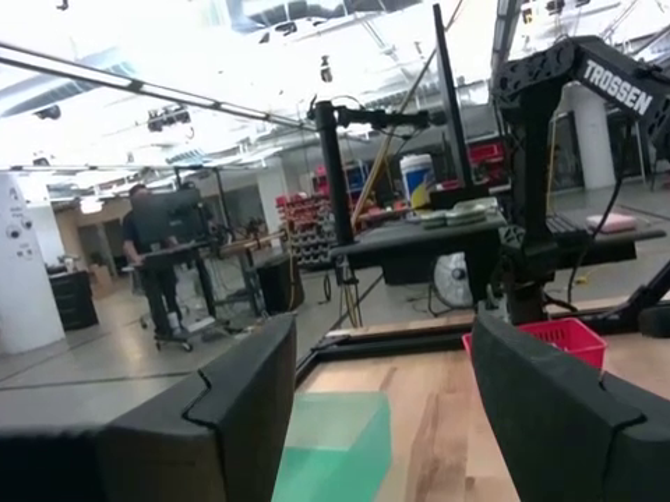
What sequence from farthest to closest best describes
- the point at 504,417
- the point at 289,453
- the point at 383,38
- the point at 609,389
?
the point at 383,38 → the point at 289,453 → the point at 504,417 → the point at 609,389

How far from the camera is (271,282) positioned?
12.423 feet

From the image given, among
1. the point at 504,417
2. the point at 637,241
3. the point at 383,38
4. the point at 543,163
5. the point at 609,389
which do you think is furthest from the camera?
the point at 383,38

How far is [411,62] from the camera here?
448.0 cm

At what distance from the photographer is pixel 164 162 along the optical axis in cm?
491.1

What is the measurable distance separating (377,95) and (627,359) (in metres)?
4.421

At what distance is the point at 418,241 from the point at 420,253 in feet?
0.102

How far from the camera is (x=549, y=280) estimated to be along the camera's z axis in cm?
69.0

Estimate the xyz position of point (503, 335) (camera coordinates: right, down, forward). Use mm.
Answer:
(34, 17, 90)

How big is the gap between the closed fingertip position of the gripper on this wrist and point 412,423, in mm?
473

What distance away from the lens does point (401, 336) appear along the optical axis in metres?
0.802

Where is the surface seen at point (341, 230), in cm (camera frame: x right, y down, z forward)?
(1.7, -5.2, 117.8)

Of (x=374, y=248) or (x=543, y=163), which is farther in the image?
(x=374, y=248)

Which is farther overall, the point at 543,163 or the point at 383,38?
the point at 383,38

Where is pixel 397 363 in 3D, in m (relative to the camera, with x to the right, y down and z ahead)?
(0.100, 0.180, 0.721)

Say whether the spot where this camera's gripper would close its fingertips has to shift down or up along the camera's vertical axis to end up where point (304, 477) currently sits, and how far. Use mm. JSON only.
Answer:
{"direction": "down", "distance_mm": 219}

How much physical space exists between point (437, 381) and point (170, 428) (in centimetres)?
61.7

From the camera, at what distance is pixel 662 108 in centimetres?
43.1

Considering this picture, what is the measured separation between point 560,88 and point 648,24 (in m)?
4.961

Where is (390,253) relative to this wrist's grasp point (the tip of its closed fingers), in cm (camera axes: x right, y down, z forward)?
(13.0, -1.5, 104.9)

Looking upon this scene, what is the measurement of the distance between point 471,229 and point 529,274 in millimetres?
424

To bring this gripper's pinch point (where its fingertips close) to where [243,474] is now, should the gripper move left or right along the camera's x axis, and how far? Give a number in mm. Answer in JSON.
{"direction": "left", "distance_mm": 26}

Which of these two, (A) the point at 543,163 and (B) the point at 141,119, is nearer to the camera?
(A) the point at 543,163

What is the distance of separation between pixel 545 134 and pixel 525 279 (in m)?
0.213

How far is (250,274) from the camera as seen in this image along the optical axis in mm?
3851

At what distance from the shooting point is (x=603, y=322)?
65.0 centimetres

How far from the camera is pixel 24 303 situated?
4316 millimetres
